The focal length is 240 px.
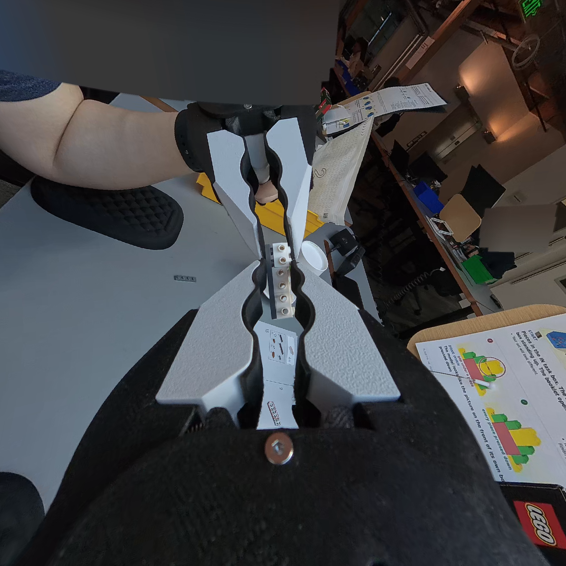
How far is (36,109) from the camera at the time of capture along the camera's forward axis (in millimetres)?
245

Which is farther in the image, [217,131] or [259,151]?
[259,151]

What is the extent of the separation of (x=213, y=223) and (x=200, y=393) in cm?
46.2

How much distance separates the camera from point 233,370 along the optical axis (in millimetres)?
70

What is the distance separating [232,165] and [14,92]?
0.250 meters

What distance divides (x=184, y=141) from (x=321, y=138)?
128.2cm

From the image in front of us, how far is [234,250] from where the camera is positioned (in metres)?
0.481

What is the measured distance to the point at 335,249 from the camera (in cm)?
73.4

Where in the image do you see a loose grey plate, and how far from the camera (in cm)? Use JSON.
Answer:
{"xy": [185, 278], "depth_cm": 38.2}

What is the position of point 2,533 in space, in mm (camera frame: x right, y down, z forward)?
(-203, 181, 171)

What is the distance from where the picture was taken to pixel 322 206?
0.549 metres

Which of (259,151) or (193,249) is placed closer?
(259,151)

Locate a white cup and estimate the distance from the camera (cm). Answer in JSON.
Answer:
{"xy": [314, 256], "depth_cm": 40.8}

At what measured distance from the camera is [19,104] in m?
0.235

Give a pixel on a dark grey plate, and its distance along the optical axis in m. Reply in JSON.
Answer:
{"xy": [272, 294], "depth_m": 0.145}

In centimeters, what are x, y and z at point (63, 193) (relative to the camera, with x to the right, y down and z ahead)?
(-29.3, -12.0, 31.8)

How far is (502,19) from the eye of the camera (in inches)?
174.99

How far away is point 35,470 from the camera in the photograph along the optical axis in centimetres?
20.5

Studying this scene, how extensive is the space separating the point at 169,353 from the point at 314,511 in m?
0.057

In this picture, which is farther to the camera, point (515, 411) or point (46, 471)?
point (515, 411)

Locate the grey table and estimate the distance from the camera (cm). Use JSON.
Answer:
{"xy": [92, 291], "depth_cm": 29.8}
